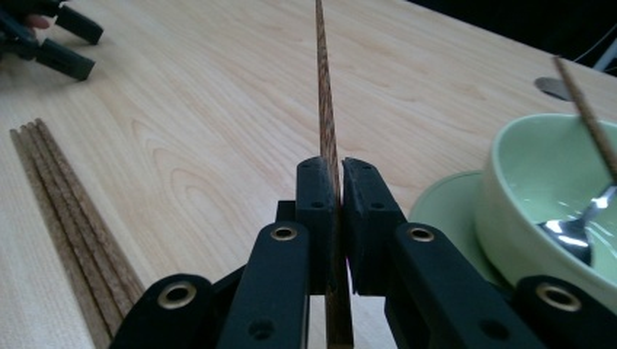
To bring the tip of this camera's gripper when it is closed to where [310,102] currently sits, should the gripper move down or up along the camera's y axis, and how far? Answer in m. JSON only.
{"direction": "up", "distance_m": 0.076}

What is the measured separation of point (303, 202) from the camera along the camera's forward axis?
0.080 meters

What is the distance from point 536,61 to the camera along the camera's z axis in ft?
1.284

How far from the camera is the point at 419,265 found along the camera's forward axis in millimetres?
62

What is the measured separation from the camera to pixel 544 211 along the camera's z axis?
0.206 metres

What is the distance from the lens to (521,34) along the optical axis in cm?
162.5

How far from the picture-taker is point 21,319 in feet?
0.529

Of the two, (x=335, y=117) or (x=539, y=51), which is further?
(x=539, y=51)

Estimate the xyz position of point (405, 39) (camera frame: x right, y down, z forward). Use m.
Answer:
(0.128, -0.176, 0.413)

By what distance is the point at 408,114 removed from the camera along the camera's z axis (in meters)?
0.301

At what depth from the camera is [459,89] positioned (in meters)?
0.337

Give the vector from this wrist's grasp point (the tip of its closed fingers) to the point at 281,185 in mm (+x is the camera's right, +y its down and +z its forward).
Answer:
(-28, 2, 119)

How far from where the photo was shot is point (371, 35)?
417mm

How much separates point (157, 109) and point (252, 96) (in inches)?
3.42

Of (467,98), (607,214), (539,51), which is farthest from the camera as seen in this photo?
(539,51)

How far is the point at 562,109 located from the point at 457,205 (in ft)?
0.669

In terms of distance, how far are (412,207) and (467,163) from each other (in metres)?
0.073

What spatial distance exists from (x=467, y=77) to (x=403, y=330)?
14.10 inches

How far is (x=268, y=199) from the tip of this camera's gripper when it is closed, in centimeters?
11.6

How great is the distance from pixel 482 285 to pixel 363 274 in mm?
29

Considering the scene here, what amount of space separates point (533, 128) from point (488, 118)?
4.90 inches

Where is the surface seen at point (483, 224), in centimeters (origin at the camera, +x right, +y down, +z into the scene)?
(9.6, 2.7, 17.1)

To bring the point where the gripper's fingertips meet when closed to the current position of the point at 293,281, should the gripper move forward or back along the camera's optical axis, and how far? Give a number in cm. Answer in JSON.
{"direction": "back", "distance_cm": 5.4}

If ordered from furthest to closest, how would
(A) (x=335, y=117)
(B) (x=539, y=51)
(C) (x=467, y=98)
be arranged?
(B) (x=539, y=51) → (C) (x=467, y=98) → (A) (x=335, y=117)

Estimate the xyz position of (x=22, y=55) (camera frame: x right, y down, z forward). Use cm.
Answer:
(-24.7, -10.3, 27.3)

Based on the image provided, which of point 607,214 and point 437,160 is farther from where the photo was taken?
point 437,160
